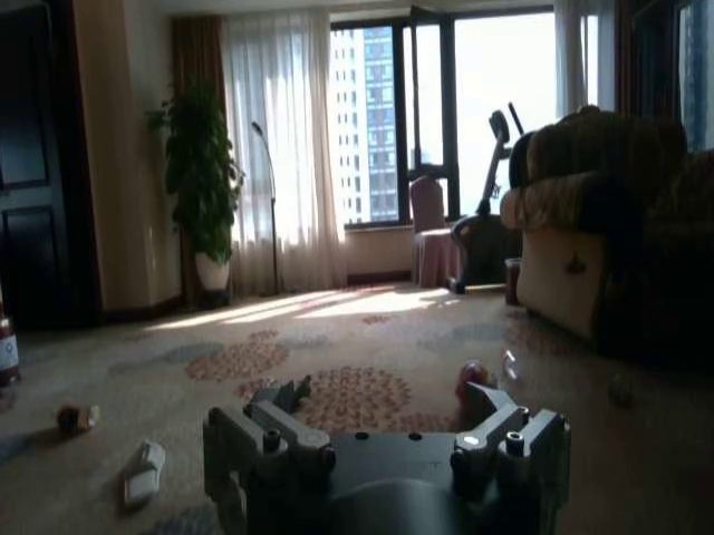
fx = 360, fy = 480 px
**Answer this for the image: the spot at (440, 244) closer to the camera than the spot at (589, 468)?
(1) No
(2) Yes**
(1) No

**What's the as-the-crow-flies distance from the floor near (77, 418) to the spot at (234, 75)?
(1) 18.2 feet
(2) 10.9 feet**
(2) 10.9 feet

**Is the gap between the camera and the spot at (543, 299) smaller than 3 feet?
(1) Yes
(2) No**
(2) No

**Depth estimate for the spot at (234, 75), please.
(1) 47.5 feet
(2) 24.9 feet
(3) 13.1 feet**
(3) 13.1 feet

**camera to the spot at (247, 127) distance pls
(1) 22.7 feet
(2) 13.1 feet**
(2) 13.1 feet

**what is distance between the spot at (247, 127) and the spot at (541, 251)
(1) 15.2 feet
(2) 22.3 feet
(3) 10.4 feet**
(3) 10.4 feet

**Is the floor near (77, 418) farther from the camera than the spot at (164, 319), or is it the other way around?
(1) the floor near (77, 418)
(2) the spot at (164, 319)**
(2) the spot at (164, 319)

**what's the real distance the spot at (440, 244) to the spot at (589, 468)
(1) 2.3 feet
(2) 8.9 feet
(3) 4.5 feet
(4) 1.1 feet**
(2) 8.9 feet

